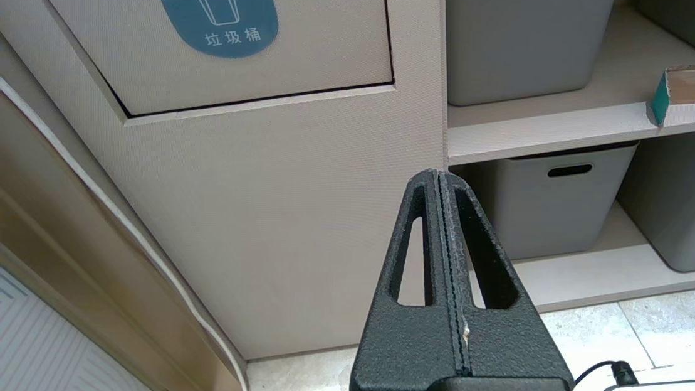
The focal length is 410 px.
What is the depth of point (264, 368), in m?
0.81
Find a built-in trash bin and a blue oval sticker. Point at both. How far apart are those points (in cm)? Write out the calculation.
Built-in trash bin: at (301, 34), depth: about 40.6 cm
Blue oval sticker: at (218, 11), depth: about 38.0 cm
Gap across the image: about 7.3 cm
Depth gap = 40.6 - 38.0 = 2.6 cm
Straight-line distance = sqrt(gap across the image^2 + depth gap^2) = sqrt(7.3^2 + 2.6^2) = 7.7 cm
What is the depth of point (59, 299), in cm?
49.7
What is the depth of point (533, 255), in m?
0.88
